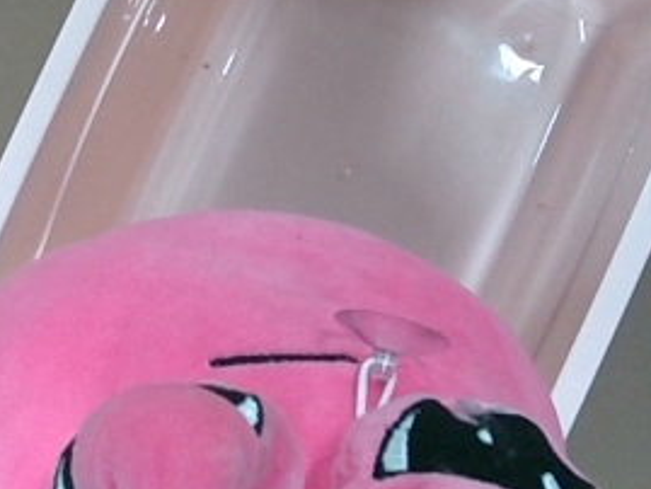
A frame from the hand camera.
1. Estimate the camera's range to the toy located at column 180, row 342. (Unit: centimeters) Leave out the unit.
20.6
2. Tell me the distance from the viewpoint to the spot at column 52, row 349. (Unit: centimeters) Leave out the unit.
20.9
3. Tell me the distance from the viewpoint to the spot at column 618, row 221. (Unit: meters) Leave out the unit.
0.362
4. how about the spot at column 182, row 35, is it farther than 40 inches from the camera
no
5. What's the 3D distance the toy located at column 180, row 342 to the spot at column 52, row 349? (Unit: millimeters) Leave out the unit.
30
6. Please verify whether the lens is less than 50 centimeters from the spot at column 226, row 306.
yes
